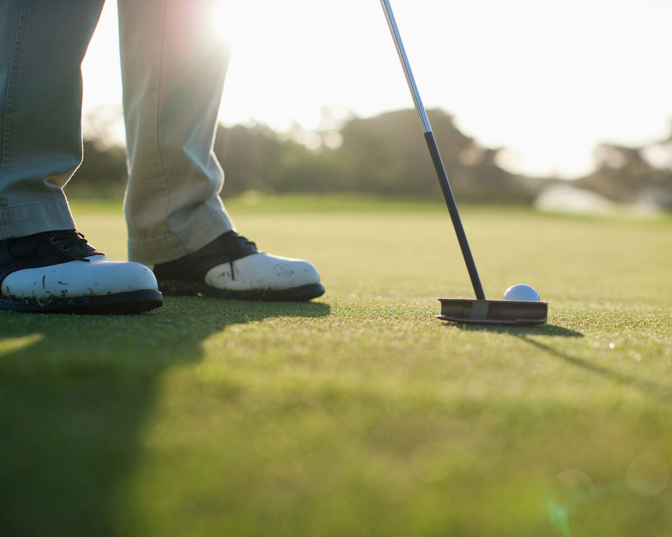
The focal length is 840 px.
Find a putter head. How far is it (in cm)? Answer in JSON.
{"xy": [493, 311], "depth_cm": 83.4}
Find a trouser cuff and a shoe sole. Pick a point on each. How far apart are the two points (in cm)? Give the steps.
Trouser cuff: at (179, 239), depth: about 102.2 cm
Shoe sole: at (242, 295), depth: about 100.2 cm
Difference across the image: about 10.3 cm
Depth difference = 102.2 - 100.2 = 2.0 cm
Distance = sqrt(difference across the image^2 + depth difference^2) = sqrt(10.3^2 + 2.0^2) = 10.5 cm
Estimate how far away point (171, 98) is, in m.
0.99
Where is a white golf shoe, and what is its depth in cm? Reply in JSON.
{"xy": [238, 274], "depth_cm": 100.1}
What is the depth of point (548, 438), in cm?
56.4
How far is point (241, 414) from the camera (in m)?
0.58
